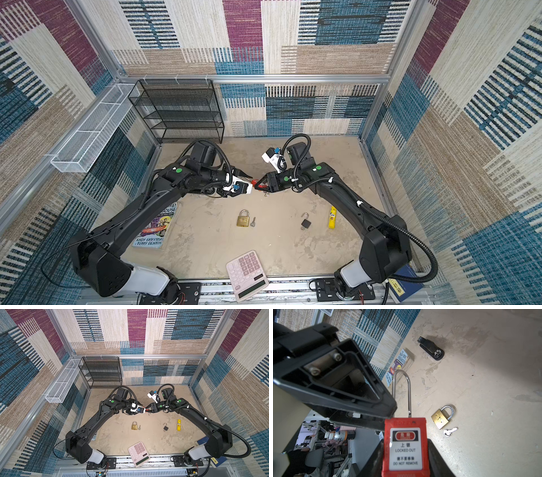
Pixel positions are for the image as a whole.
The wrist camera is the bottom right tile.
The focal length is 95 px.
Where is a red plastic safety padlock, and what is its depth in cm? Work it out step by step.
Position in the image: (405, 448)
Endpoints: (385, 423), (426, 423)
Size in pixels = 426 - 385 = 41 px
Real size ≈ 3.7 cm
Depth = focal length * real size / size in pixels = 95 * 3.7 / 41 = 8.6 cm
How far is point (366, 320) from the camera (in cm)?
52.3
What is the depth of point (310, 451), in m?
2.091
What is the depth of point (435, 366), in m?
0.376
